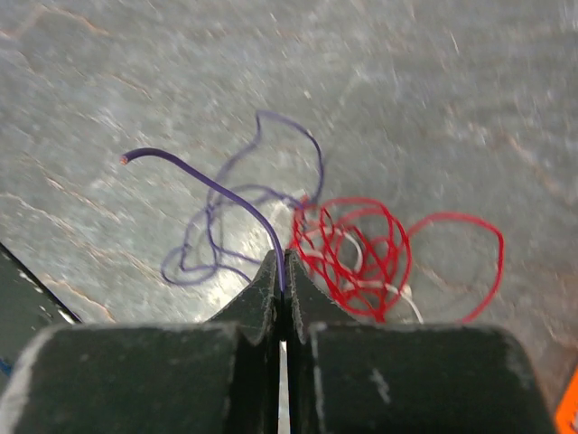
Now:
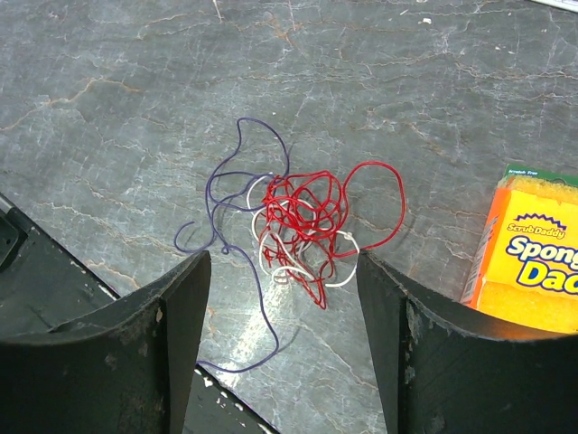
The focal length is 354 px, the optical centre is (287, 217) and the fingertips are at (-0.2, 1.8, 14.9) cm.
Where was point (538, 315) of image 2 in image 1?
out of view
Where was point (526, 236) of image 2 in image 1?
out of view
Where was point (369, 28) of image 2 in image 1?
out of view
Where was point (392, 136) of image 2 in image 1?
[481, 153]
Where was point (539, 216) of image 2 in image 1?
out of view
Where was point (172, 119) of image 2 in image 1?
[158, 85]
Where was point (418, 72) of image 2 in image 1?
[530, 54]
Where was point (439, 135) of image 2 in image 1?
[551, 158]
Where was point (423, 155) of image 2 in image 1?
[524, 186]
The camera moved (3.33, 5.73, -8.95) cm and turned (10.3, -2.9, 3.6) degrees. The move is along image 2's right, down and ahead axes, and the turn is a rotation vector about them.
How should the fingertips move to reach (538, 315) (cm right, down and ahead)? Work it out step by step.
Match in image 1: out of view, so can't triangulate
Depth by eye ≈ 16.9 cm
Right of the camera ≈ 12.2 cm
Down from the camera ≈ 4.7 cm
From the fingertips = (right, down, depth) - fingertips = (12.2, 4.7, 16.9) - (-0.2, 1.8, 14.9) = (12.4, 2.9, 2.0) cm
Would the fingertips close on that exact spot? no
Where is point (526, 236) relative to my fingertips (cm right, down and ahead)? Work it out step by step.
Match in image 1: out of view, so can't triangulate
Depth by eye ≈ 17.9 cm
Right of the camera = (x - centre x) · depth / focal length = (526 - 287) · 17.9 / 354 = 12.1 cm
Down from the camera = (y - centre y) · depth / focal length = (236 - 217) · 17.9 / 354 = 1.0 cm
From the fingertips = (right, down, depth) - fingertips = (12.1, 1.0, 17.9) - (-0.2, 1.8, 14.9) = (12.3, -0.8, 3.0) cm
Would the fingertips close on that exact spot? no
